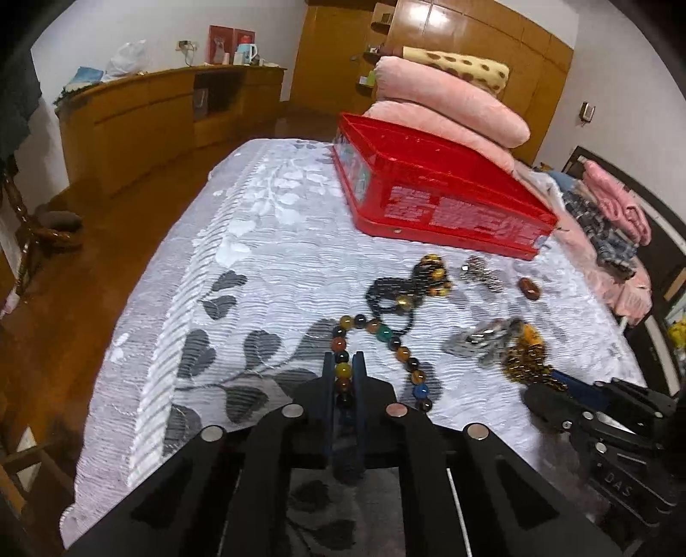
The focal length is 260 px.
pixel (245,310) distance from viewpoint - 13.8 centimeters
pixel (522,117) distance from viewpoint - 216.7 centimeters
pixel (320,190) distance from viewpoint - 25.7 centimeters
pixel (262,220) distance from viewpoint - 19.9 centimeters
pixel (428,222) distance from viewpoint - 21.1 centimeters
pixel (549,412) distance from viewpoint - 10.9 centimeters
